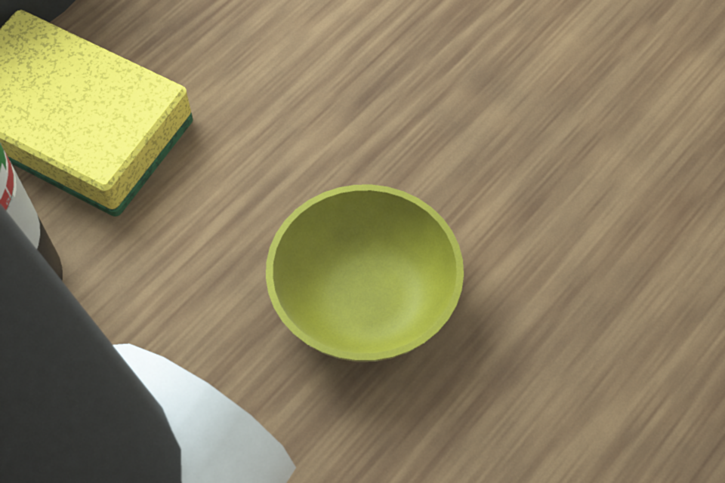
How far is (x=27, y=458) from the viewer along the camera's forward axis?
0.236m

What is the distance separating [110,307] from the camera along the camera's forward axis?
494 millimetres

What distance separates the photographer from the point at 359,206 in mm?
498

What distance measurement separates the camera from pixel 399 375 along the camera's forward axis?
47.8 centimetres

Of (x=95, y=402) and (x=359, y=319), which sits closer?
(x=95, y=402)

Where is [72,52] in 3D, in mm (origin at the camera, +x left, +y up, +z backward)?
(139, 90, -531)

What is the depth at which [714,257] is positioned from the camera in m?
0.505

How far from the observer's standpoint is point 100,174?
0.497 metres

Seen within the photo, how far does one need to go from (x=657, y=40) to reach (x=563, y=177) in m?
0.099

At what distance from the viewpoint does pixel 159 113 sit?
0.513 m

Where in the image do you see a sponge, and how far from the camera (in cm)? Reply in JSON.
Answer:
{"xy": [84, 113], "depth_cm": 51.3}

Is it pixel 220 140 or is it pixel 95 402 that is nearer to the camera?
pixel 95 402

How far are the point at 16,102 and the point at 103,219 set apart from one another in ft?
0.224

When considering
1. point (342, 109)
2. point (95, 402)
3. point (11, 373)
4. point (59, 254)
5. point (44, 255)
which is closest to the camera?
point (11, 373)

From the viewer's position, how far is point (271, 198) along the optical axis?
0.521 meters

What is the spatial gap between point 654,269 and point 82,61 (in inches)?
11.17

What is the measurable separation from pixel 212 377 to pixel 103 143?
0.119 metres

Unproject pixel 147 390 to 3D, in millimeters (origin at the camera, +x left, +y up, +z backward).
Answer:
(55, -38, -285)
